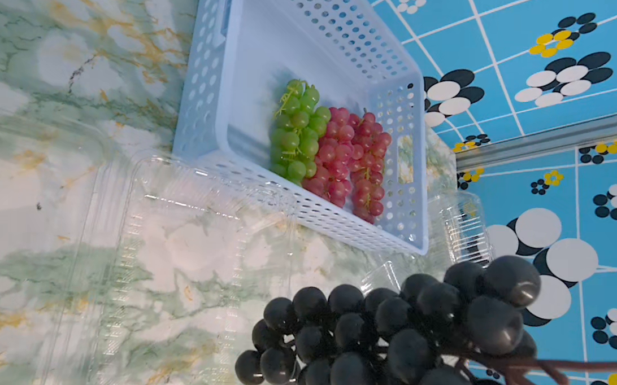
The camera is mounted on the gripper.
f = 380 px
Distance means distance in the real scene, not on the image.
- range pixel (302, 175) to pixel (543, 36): 0.47 m.
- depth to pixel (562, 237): 0.82 m.
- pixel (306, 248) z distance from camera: 0.44 m.
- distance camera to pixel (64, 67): 0.25 m.
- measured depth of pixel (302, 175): 0.39 m.
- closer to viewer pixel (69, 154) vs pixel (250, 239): Pixel (69, 154).
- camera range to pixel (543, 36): 0.63 m.
